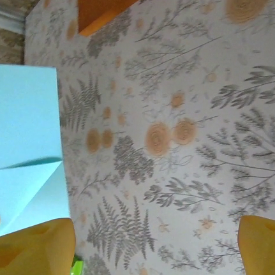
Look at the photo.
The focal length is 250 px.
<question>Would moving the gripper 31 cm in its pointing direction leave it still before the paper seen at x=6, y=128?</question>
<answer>no</answer>
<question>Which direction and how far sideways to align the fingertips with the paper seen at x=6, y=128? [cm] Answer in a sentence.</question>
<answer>To be in line with the paper seen at x=6, y=128, the fingertips should slide 14.0 cm left.</answer>
